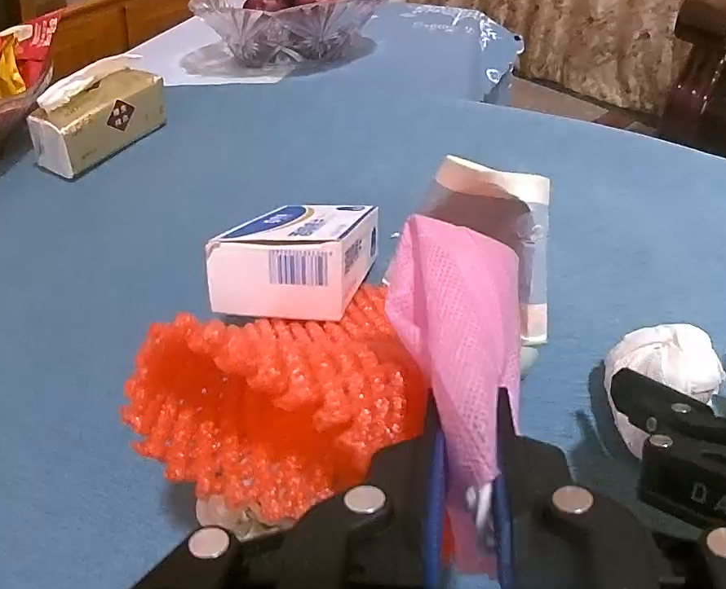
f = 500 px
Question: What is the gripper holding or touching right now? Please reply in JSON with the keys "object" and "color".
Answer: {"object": "thin piece of fabric-like material", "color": "pink"}

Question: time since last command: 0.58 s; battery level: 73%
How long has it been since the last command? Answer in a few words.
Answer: 0.58 s

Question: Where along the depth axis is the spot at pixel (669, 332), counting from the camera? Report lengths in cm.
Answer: 18.3 centimetres

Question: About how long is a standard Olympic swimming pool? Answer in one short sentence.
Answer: An Olympic swimming pool is 50 metres long.

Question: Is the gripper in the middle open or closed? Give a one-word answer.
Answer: Closed

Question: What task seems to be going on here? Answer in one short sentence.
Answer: The gripper seems to be picking up or moving an item from a cluttered table.

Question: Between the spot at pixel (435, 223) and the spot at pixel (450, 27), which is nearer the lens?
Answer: The spot at pixel (435, 223)

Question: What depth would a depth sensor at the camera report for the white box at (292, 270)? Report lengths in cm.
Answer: 18.7 centimetres

